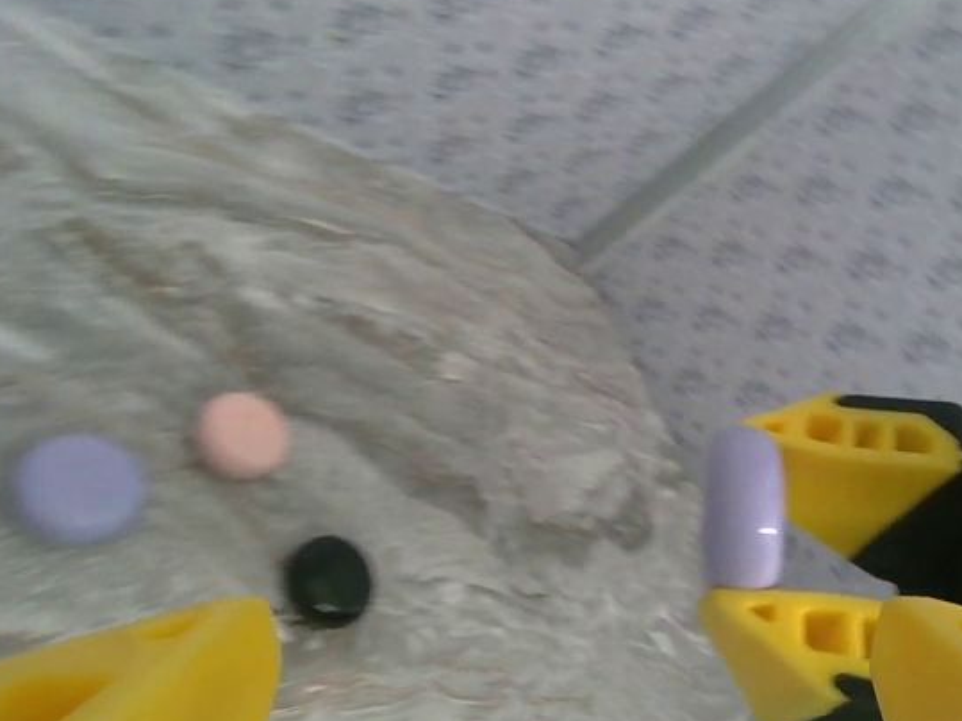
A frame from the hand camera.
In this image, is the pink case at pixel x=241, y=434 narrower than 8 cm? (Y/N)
Y
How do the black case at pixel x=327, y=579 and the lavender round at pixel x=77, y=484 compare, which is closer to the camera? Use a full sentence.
Between the black case at pixel x=327, y=579 and the lavender round at pixel x=77, y=484, the one more in the foreground is the lavender round.
